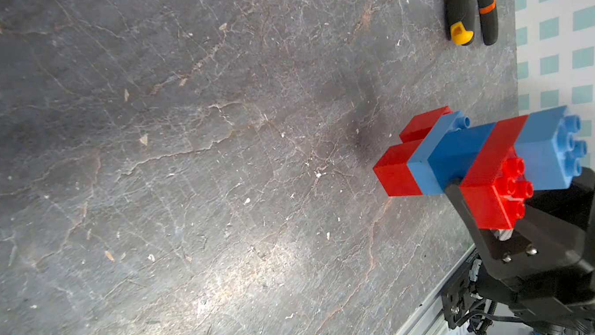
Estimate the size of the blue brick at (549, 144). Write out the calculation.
Physical size ~ 4.3 cm
Edges: (541, 111), (561, 188)
Size in the image = sqrt((561 - 541)**2 + (188 - 111)**2) = 80 px
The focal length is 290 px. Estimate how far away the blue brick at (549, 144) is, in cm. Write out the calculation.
Distance from the camera = focal length * physical size / size in the image = 290 * 4.3 / 80 = 15.6 cm
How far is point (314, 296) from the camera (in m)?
0.273
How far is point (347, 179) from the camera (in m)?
0.291
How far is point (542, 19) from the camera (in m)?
0.567
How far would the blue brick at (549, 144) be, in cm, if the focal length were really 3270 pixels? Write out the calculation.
Distance from the camera = focal length * physical size / size in the image = 3270 * 4.3 / 80 = 175.8 cm
